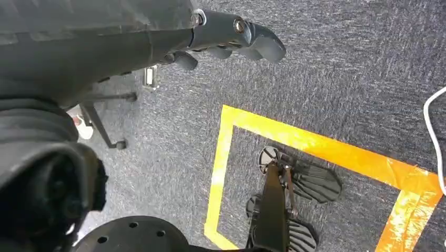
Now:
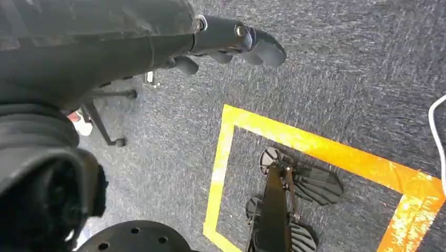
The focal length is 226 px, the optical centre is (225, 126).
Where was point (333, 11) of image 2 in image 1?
[327, 11]
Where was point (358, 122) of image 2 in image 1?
[355, 119]
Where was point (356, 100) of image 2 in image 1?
[352, 97]
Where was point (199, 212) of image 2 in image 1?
[199, 213]
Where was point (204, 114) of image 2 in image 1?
[203, 115]
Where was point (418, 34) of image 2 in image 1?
[411, 31]
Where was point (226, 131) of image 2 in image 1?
[226, 131]
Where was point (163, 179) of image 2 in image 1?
[164, 181]
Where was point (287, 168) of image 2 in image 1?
[286, 167]
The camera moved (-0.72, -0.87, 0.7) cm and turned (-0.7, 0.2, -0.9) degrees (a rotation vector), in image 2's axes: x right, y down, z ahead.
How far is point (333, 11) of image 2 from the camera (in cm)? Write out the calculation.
Match in image 1: (327, 11)
Lens distortion: small
With the camera's turn undone = (327, 11) rotated by (0.7, -0.2, 0.9) degrees = (329, 9)
Parallax in x = 329 - 333 = -4 px, too small to triangulate
Depth ≈ 56.7 cm
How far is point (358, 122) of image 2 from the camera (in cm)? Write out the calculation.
Match in image 1: (355, 119)
Lens distortion: small
With the camera's turn undone = (355, 119) rotated by (0.7, -0.2, 0.9) degrees = (354, 118)
Parallax in x = 354 - 358 = -4 px, too small to triangulate
Depth ≈ 56.2 cm
